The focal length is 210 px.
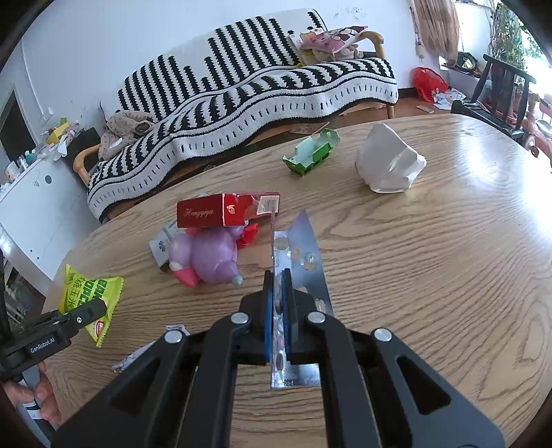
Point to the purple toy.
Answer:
(210, 258)

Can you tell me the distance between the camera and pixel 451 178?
0.186 m

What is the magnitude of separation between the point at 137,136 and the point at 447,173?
3.934 ft

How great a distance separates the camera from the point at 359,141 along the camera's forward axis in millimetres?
284

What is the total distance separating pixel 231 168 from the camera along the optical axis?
1.095ft

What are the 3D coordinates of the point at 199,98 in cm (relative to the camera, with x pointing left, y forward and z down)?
(46.2, 104.2, -76.6)

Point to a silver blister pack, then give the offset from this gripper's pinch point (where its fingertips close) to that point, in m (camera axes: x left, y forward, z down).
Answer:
(300, 248), offset (-0.015, 0.021, -0.020)

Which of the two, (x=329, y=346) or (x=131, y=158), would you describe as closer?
(x=329, y=346)

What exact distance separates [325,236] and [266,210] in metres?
0.061

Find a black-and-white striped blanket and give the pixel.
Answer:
(259, 92)

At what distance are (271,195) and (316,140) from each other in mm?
120

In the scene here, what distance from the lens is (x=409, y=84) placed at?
4.733 feet

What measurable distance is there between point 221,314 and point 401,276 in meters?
0.150

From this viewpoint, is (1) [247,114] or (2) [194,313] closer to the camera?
(2) [194,313]

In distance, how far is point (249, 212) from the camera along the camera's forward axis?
173 millimetres

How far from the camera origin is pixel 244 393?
0.115 meters

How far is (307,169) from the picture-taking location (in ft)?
0.849

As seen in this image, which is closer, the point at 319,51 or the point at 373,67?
the point at 373,67

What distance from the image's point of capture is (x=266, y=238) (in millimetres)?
209

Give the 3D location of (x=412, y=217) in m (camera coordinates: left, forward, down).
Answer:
(-0.128, 0.172, -0.008)
